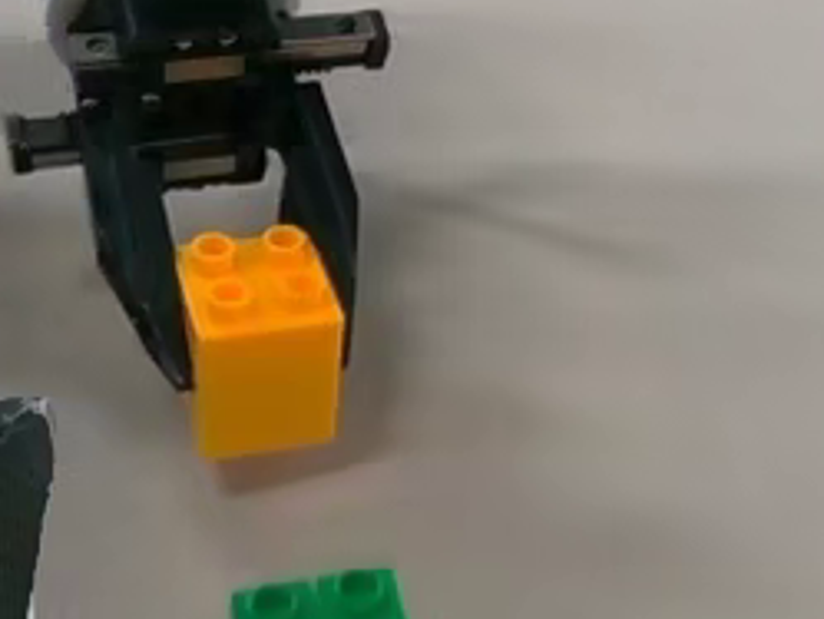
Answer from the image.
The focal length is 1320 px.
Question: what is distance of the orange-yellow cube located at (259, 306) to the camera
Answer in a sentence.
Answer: The photo places the orange-yellow cube located at (259, 306) at a depth of 276mm.

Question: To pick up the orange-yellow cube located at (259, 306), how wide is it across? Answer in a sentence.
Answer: The orange-yellow cube located at (259, 306) measures 32mm across.

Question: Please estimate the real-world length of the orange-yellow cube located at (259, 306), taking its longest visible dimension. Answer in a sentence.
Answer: Measured end to end, the orange-yellow cube located at (259, 306) is approximately 46mm.

